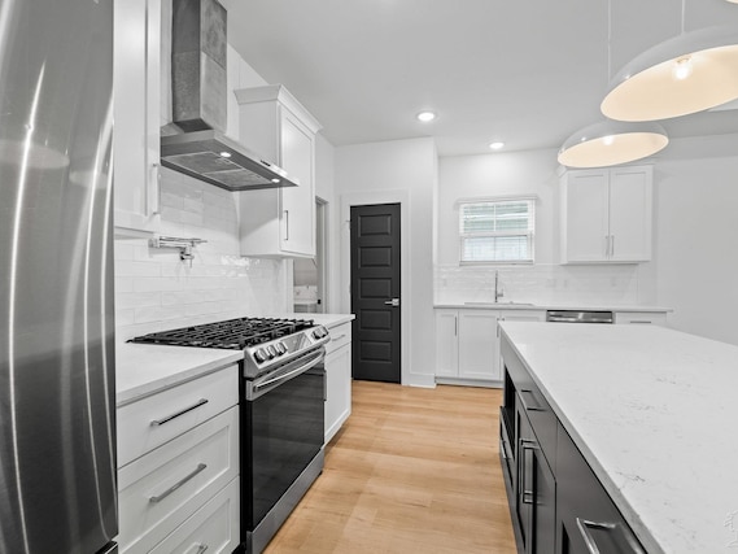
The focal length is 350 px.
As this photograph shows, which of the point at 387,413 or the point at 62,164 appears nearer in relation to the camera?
the point at 62,164

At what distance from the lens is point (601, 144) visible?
178cm

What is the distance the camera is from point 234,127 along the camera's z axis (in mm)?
2557

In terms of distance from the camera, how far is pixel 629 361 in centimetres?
125

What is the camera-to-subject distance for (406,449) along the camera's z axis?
8.58 ft

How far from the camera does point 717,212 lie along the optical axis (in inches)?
149

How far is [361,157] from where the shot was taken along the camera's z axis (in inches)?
170

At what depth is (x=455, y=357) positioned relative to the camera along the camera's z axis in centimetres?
411

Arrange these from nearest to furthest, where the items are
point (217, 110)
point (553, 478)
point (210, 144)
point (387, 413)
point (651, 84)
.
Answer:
1. point (553, 478)
2. point (651, 84)
3. point (210, 144)
4. point (217, 110)
5. point (387, 413)

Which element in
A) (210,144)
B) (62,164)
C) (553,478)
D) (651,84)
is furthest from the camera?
(210,144)

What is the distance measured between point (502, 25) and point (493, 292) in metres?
3.00

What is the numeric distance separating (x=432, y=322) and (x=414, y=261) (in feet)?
2.44

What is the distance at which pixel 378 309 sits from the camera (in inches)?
167

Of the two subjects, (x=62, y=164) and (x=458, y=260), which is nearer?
(x=62, y=164)

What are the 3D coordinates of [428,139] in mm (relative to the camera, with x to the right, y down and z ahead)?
(698, -1594, 4064)

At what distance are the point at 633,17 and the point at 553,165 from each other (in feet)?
7.62

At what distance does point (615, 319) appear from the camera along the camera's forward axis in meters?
3.61

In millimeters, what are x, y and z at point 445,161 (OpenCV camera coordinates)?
(1038, -1554, 4712)

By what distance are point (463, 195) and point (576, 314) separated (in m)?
2.01

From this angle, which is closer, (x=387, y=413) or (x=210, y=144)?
(x=210, y=144)

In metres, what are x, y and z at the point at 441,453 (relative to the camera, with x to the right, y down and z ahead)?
(0.53, 1.29, 2.55)

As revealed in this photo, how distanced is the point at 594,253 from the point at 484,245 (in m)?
1.25

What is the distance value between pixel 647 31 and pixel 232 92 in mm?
2816
